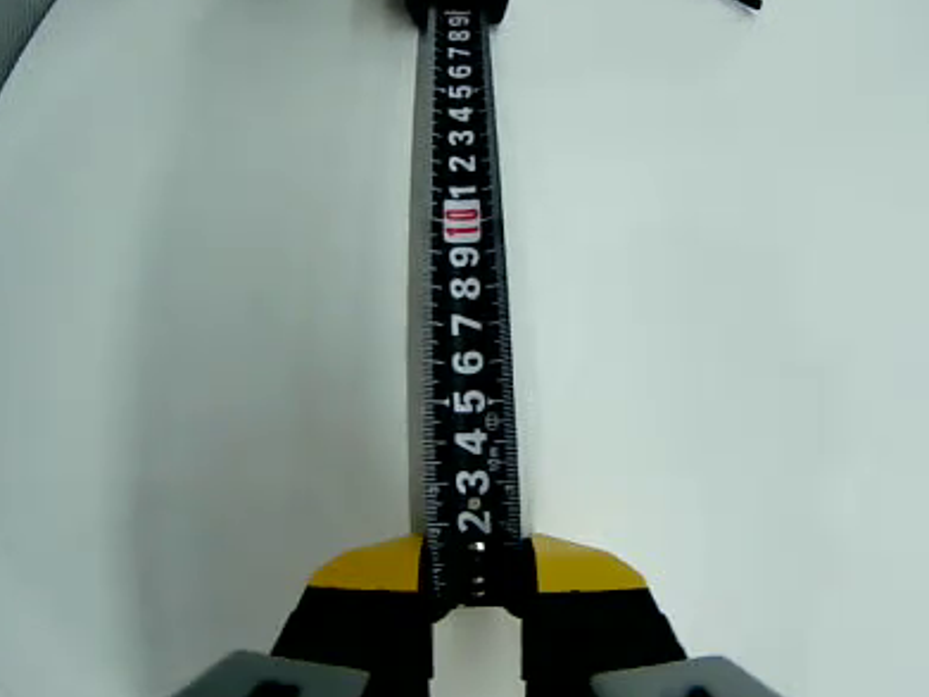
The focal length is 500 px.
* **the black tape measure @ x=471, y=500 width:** 0.8 inches
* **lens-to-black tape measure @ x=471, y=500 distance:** 4.5 inches
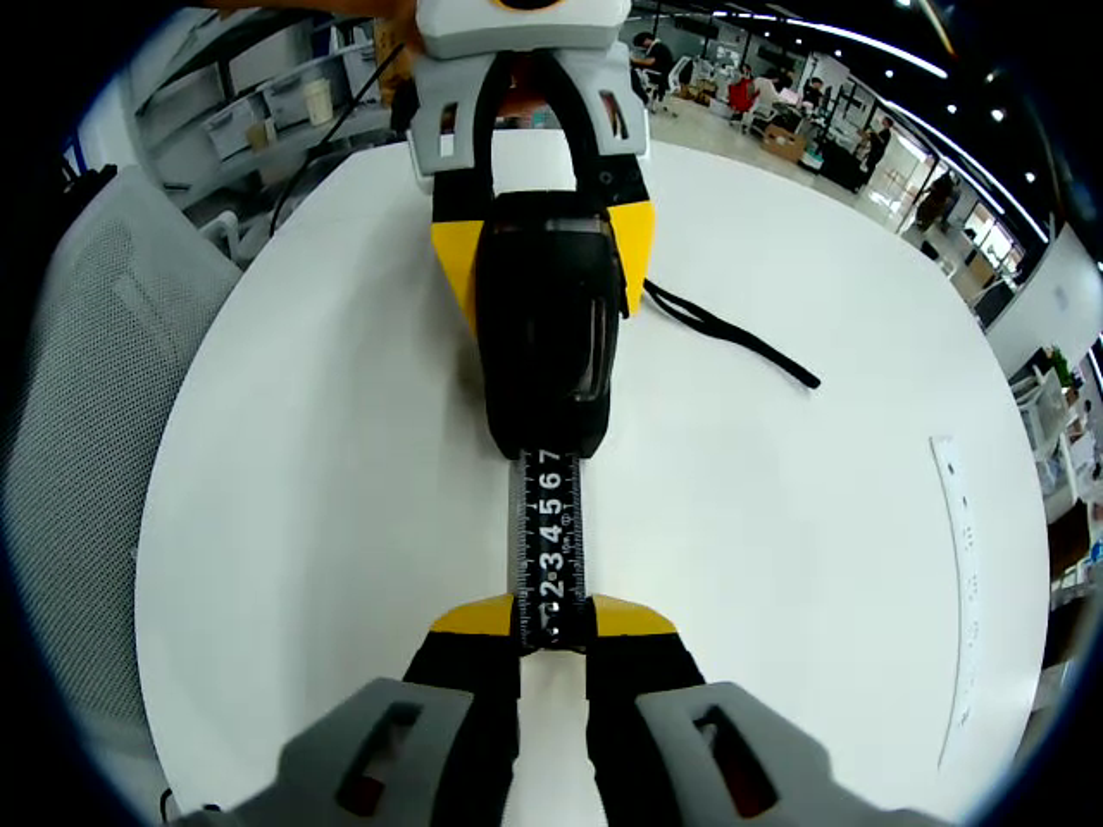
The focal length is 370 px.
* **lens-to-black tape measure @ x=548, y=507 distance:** 5.0 inches
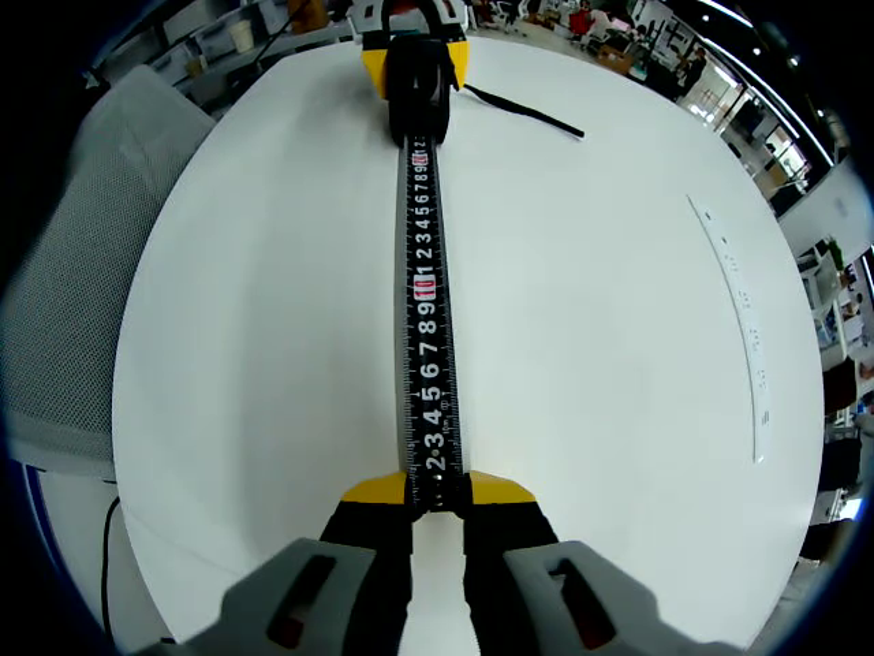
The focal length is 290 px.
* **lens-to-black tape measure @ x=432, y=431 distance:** 4.6 inches
